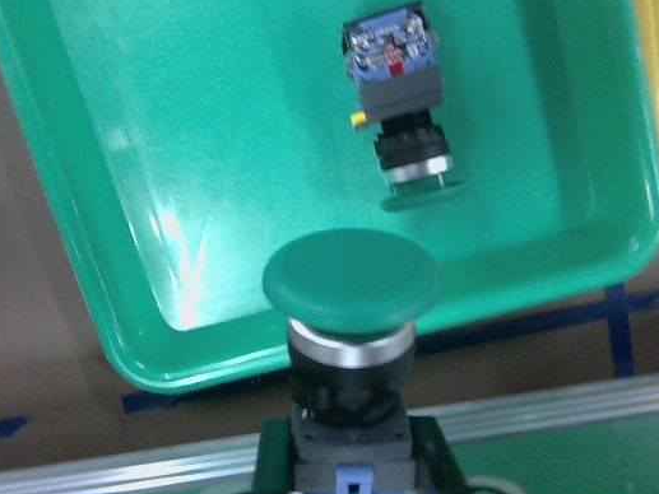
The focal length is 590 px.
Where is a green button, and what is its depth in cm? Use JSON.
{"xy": [346, 282], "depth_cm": 13.4}
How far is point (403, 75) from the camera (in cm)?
23.3
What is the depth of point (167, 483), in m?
0.233
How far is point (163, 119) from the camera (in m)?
0.269
